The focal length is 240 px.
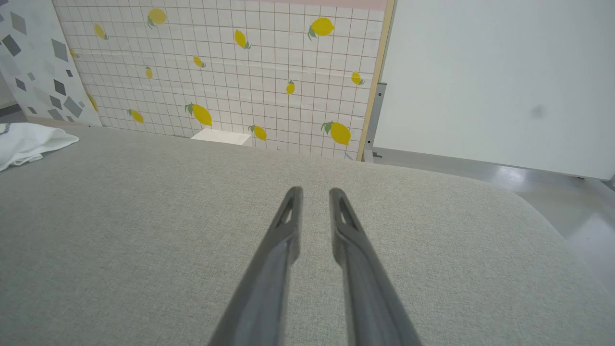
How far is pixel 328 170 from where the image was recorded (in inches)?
16.11

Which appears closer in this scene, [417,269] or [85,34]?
[417,269]

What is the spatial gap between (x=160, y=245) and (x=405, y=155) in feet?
3.488

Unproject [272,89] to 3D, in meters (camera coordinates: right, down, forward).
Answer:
(-0.130, -0.312, 0.885)

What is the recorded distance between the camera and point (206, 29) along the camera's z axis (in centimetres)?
81.2

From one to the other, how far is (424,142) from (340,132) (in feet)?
1.357

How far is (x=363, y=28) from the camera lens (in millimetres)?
726

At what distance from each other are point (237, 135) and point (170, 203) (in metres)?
0.736

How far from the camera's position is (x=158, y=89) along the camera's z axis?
97.3cm

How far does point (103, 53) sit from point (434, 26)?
129.2 cm

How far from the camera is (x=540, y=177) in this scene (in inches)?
41.61

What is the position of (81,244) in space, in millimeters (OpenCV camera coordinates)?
(-247, 80, 248)

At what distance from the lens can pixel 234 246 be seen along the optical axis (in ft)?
0.848

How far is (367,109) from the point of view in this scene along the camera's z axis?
854 millimetres

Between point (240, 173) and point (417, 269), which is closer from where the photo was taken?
point (417, 269)

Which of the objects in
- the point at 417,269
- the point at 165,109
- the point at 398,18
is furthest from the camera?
the point at 165,109

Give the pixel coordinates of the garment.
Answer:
(24,142)

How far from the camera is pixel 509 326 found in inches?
8.42
